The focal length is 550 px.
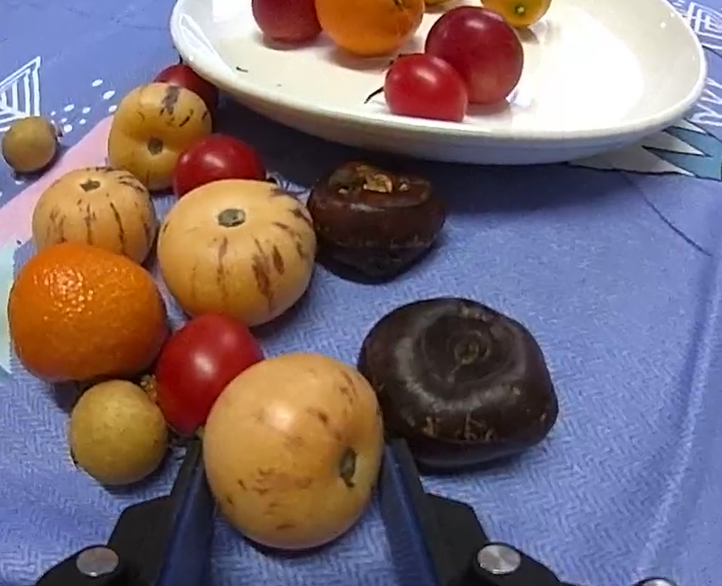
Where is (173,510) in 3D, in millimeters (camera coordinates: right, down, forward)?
(-33, 39, 87)

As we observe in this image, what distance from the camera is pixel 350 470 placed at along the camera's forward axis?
0.105 meters

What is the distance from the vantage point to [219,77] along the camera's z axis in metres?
0.179

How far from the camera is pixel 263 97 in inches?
6.63

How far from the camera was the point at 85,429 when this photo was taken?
0.385 feet

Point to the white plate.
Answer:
[647, 94]

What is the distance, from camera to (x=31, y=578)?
0.103 m

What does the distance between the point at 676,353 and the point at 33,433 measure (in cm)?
19.1

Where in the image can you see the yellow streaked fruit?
[294, 450]

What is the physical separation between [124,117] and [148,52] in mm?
121

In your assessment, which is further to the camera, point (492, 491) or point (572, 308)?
point (572, 308)

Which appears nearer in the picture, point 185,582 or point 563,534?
point 185,582

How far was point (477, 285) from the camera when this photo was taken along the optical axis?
16.4 centimetres

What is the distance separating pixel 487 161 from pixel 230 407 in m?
0.117

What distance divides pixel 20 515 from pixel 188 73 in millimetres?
178

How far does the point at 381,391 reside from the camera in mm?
125

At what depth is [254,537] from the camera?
105 mm

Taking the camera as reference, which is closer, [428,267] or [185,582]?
[185,582]

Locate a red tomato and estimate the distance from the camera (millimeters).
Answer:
[207, 367], 125 millimeters

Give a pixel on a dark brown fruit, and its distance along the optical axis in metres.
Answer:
(457,394), 0.120 metres

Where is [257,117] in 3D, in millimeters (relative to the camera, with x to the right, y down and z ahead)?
(-43, -76, 223)
